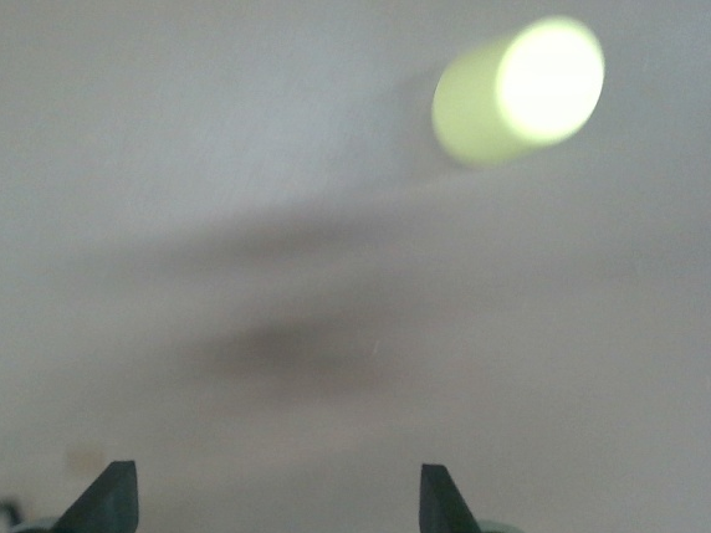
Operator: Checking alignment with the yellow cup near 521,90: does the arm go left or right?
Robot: right
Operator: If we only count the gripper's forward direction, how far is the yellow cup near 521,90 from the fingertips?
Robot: 10.1 centimetres
